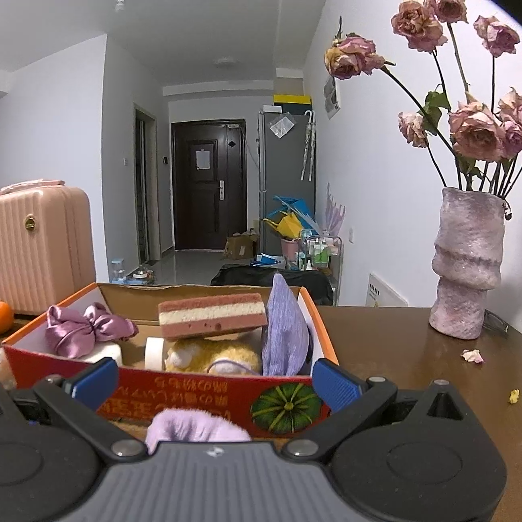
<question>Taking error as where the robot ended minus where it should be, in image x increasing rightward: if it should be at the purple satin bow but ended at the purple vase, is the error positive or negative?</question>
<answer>Positive.</answer>
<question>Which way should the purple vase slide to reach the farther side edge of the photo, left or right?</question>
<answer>Left.</answer>
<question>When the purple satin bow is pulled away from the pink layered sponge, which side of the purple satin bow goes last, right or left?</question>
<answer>Right.</answer>
